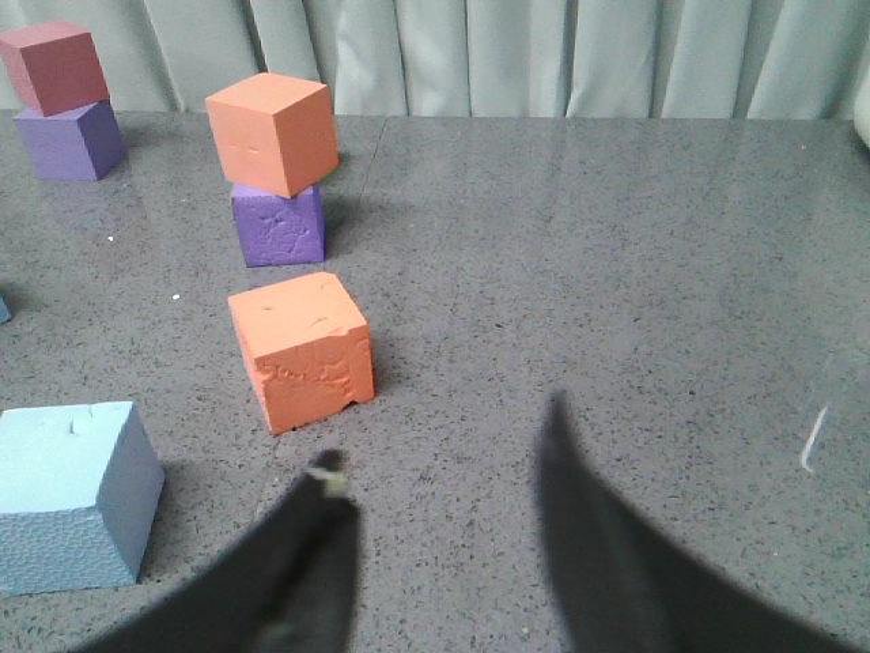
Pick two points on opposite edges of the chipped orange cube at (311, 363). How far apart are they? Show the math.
Physical span ≈ 8.1 cm
Edge pixels: (288, 281), (326, 416)
Span in pixels = √((326 - 288)² + (416 - 281)²) = 140 px
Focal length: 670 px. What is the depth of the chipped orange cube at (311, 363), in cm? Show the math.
Depth = focal length · physical span / span in pixels = 670 · 8.1 / 140 = 38.8 cm
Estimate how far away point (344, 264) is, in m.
0.513
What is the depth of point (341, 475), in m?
0.102
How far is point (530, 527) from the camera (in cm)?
33.1
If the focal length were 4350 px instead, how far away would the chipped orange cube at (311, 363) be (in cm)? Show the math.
Depth = focal length · physical span / span in pixels = 4350 · 8.1 / 140 = 251.7 cm
